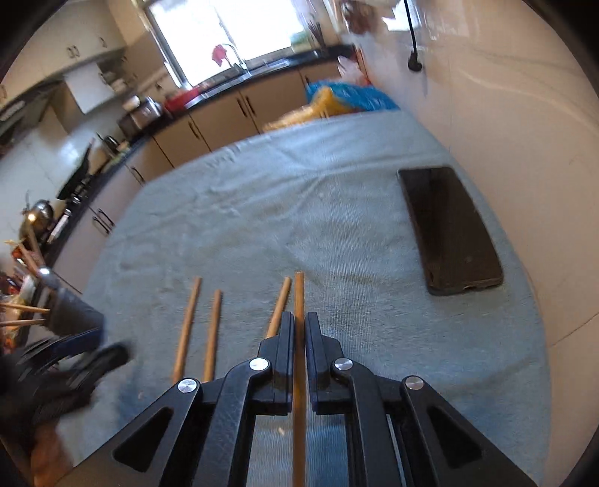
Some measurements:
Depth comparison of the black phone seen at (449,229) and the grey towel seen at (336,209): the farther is the grey towel.
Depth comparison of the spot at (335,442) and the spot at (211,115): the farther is the spot at (211,115).
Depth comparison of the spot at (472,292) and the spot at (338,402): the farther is the spot at (472,292).
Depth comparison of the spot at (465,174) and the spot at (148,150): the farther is the spot at (148,150).
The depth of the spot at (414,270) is 18 centimeters.
